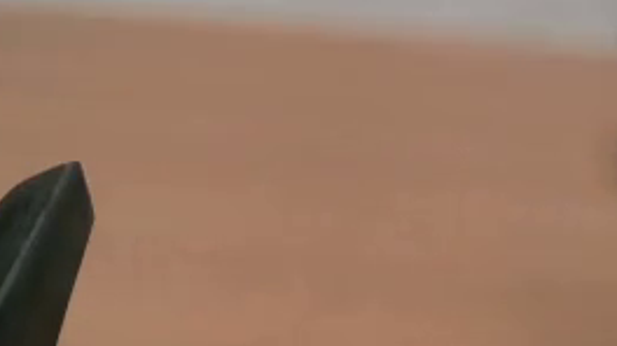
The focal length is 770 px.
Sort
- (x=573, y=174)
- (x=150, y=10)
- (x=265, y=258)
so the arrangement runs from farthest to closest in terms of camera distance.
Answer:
(x=150, y=10)
(x=573, y=174)
(x=265, y=258)

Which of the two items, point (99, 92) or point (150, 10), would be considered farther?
point (150, 10)

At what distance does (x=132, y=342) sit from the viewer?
42.4 centimetres

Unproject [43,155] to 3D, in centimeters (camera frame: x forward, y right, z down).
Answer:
(58.9, -20.3, -1.3)

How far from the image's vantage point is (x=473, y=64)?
2.527 feet

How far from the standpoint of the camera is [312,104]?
2.239 ft

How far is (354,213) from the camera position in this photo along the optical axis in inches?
21.07

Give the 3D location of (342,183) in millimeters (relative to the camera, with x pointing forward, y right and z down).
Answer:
(568, 25, 9)

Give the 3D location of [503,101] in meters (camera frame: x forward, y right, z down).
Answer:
(0.700, 0.177, -0.064)

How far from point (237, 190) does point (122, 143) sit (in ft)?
0.377

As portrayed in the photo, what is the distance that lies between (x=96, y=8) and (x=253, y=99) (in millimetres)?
295

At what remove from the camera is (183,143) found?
0.614 meters

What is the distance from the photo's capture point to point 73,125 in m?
0.635

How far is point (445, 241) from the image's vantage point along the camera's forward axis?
1.676 feet

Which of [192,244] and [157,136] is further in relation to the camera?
[157,136]

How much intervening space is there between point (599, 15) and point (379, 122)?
0.406 metres

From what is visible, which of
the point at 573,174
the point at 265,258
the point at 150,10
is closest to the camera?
the point at 265,258

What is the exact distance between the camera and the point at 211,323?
0.437 metres

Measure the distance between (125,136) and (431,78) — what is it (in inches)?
11.65

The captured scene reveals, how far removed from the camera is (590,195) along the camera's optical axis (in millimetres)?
566

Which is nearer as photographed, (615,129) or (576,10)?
(615,129)

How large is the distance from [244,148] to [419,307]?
8.62 inches

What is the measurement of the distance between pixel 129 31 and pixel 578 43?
0.483m
